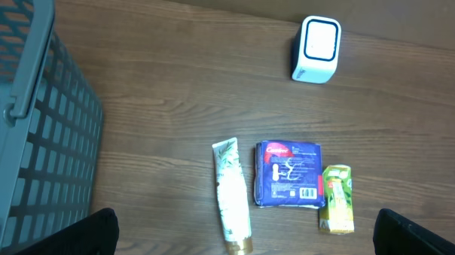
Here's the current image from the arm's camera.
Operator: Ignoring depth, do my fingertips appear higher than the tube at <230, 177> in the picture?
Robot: No.
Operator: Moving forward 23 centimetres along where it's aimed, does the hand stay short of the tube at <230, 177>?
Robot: Yes.
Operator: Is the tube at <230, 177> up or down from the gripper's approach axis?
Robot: down
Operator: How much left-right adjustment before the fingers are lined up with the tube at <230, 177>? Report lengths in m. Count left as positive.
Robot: 0.023
